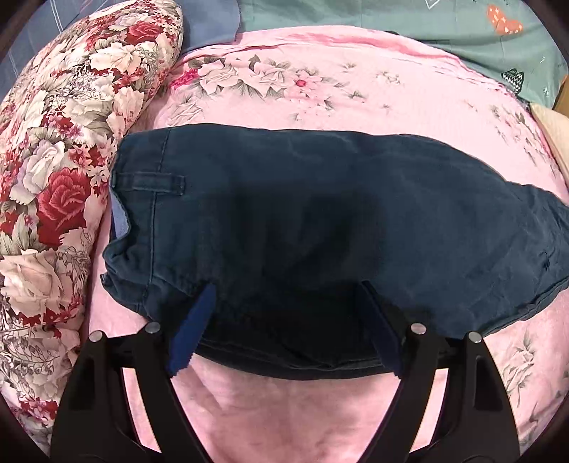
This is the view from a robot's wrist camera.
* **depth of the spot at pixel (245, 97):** 23 cm.
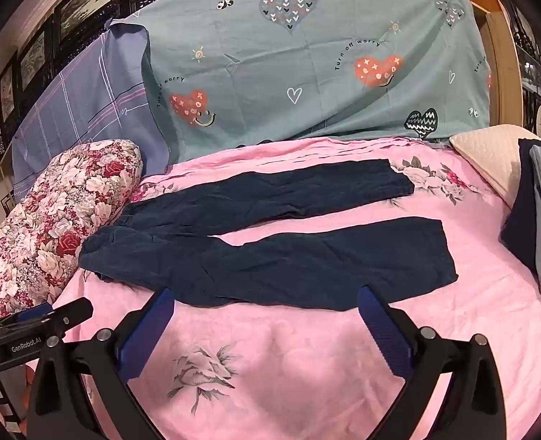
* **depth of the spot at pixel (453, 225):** 28 cm.
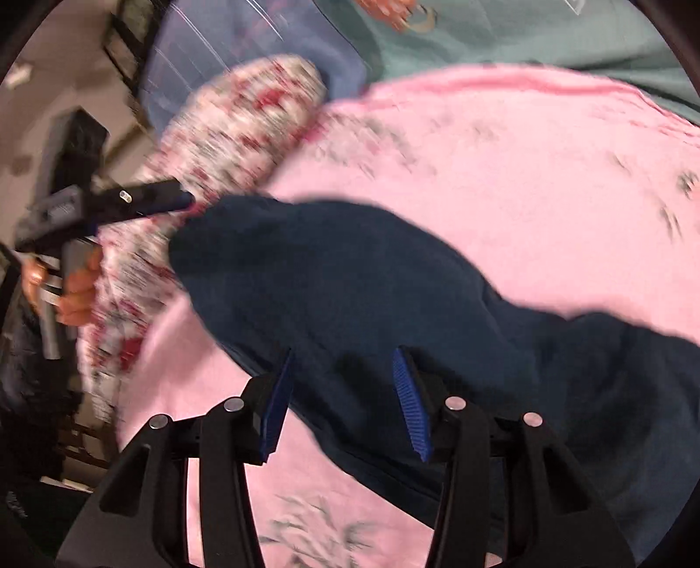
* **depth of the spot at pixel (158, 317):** 38 cm.
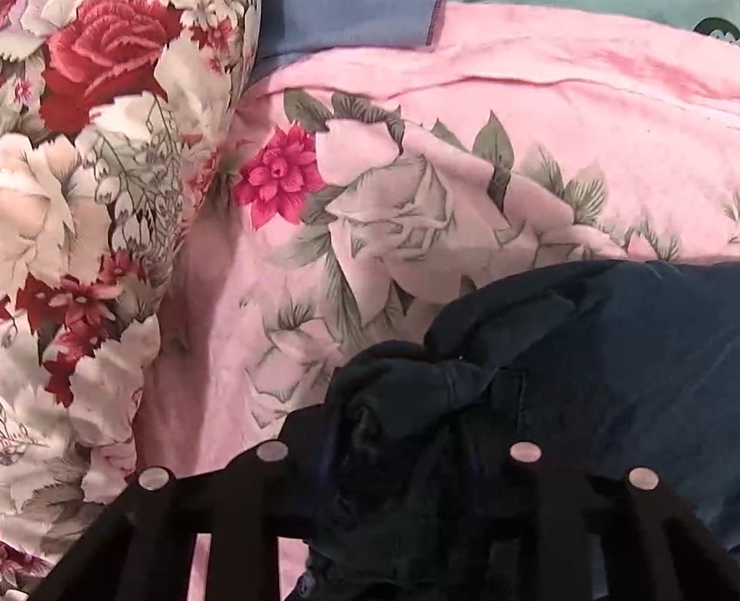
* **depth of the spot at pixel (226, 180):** 22 cm.
